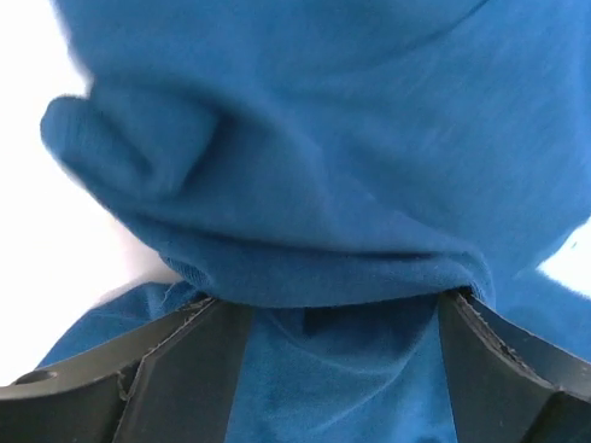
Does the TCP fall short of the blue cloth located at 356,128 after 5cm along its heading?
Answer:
no
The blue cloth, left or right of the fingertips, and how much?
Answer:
right 0.4cm
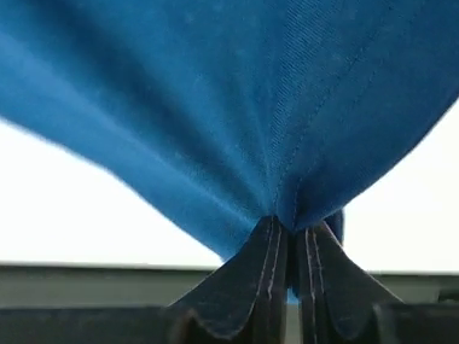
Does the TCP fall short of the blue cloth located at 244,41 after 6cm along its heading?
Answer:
no
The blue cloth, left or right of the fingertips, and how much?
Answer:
left 1.2cm
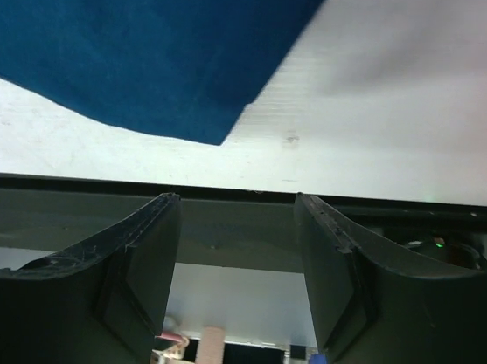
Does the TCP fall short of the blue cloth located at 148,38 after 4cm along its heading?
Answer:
yes
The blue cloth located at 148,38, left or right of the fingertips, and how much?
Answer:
left 3.9cm
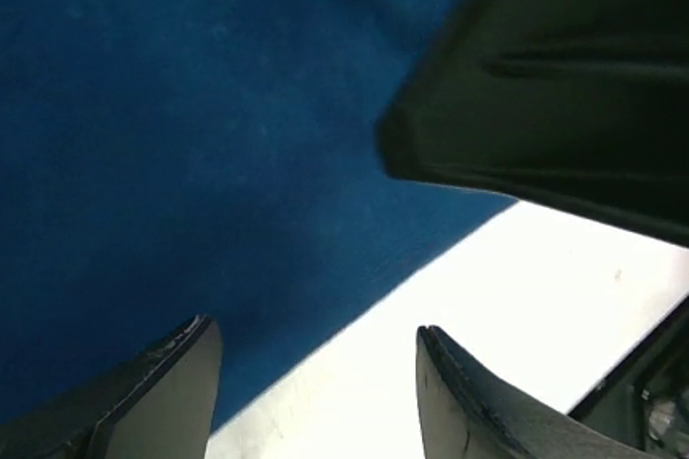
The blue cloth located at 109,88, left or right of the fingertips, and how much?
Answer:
left 5.1cm
